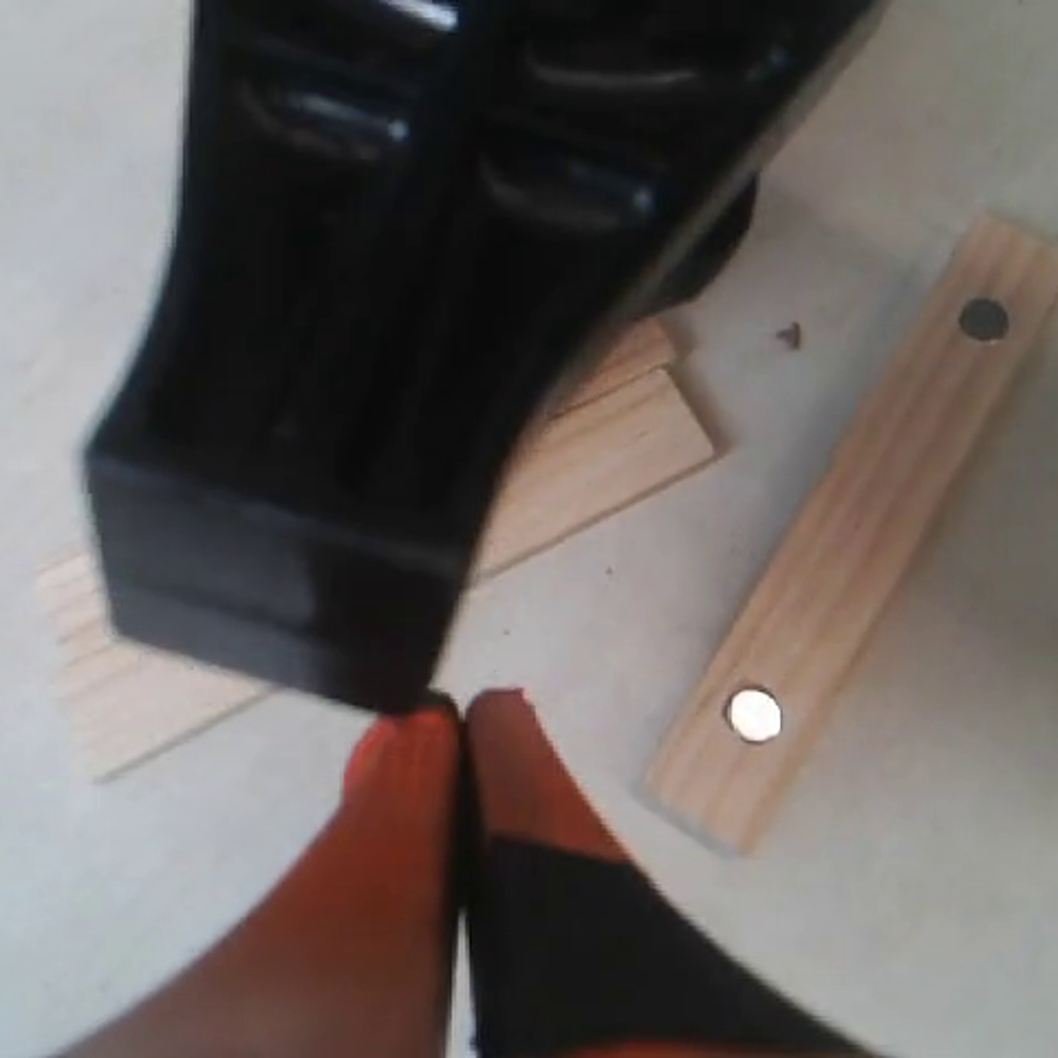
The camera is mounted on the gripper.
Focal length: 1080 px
[INFO] est. length of the plain tan stick @ <843, 560> (millimeters): 112
